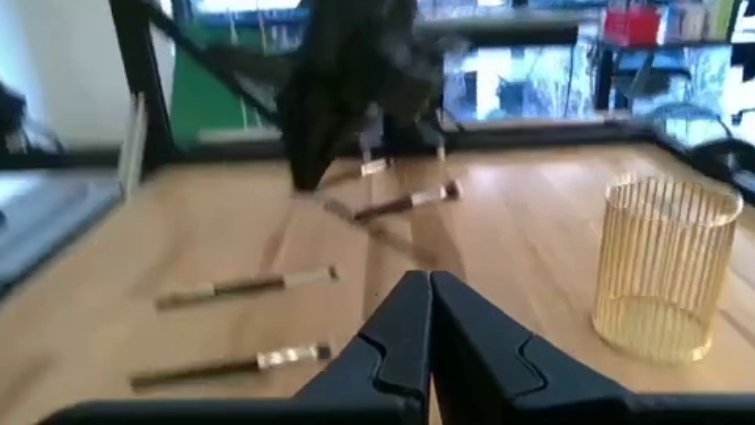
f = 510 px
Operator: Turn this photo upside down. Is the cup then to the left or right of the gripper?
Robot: left
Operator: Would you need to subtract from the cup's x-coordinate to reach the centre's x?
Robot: yes
